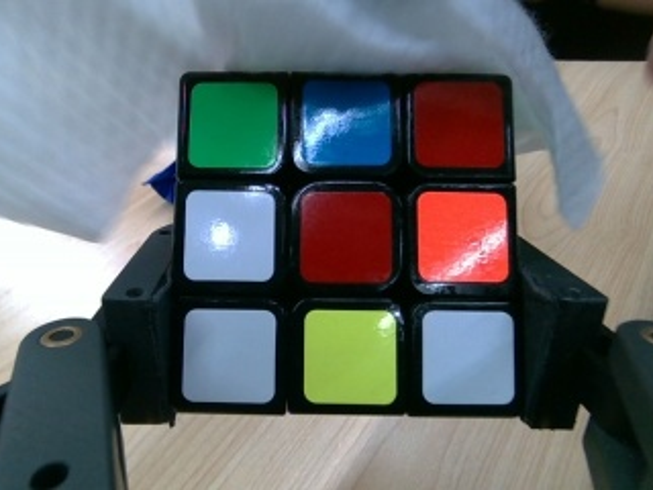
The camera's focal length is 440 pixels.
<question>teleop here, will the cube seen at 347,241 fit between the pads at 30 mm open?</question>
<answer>No.</answer>
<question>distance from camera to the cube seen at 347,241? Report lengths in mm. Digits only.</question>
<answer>83</answer>
